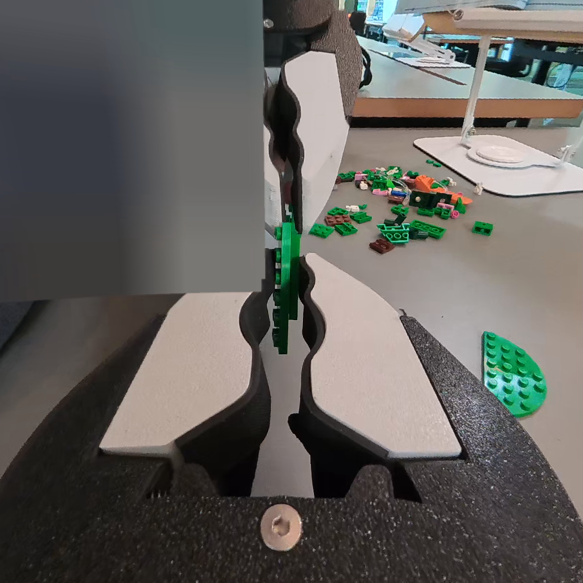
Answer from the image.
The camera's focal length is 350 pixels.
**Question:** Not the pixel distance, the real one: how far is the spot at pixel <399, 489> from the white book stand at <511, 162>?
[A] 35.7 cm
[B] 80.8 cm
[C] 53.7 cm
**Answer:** C

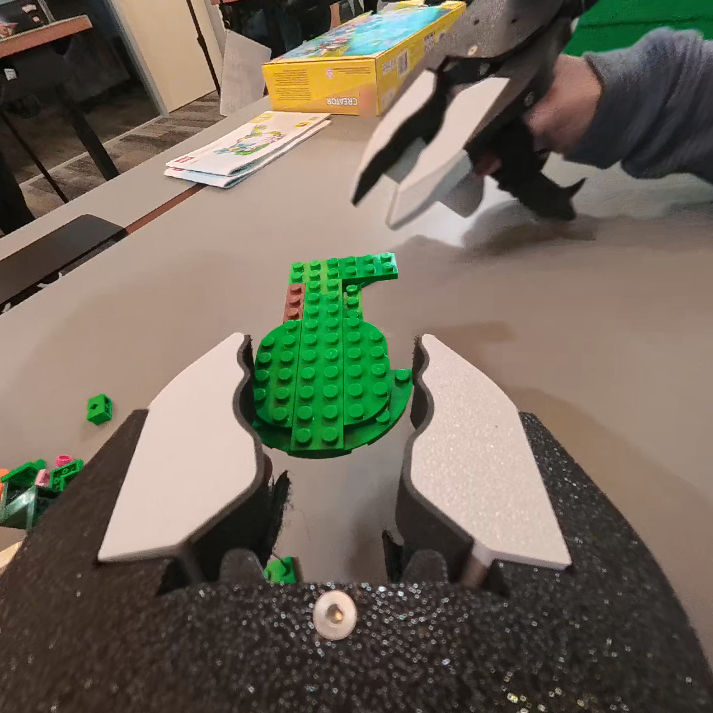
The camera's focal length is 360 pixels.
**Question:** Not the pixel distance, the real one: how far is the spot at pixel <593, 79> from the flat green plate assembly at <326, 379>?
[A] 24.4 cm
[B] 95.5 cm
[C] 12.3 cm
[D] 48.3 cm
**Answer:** A

